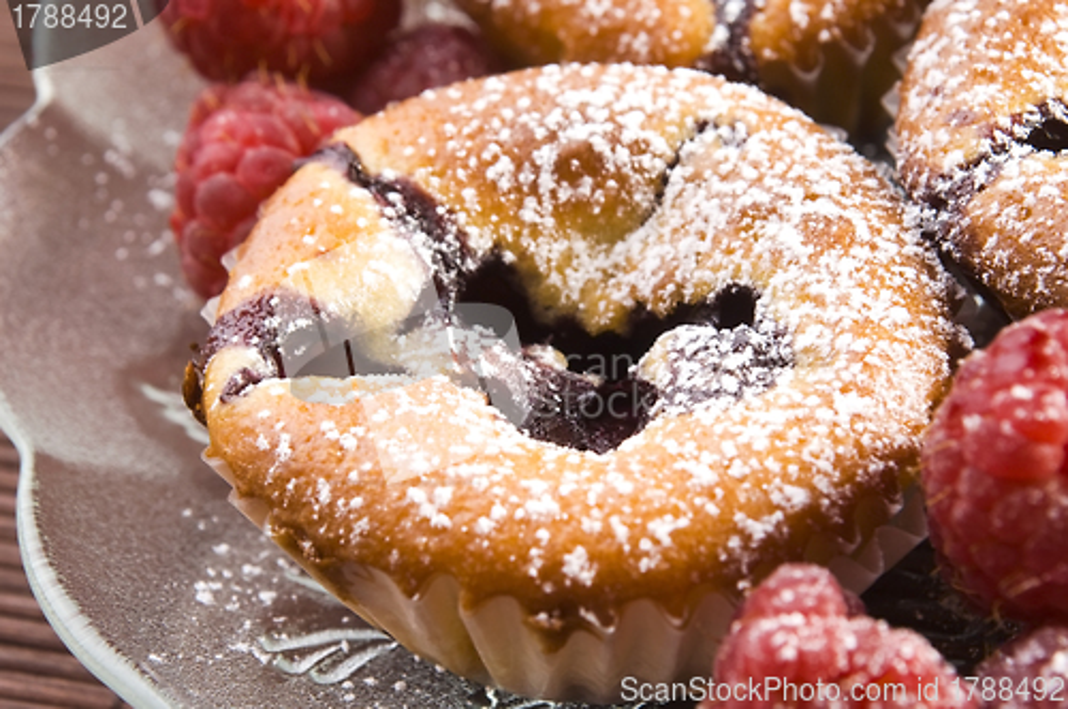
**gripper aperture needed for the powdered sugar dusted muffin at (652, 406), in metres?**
0.062 metres

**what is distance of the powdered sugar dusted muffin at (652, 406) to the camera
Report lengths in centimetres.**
13.2 centimetres

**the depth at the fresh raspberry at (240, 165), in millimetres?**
169 millimetres

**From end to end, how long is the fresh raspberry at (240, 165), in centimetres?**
2.3 centimetres

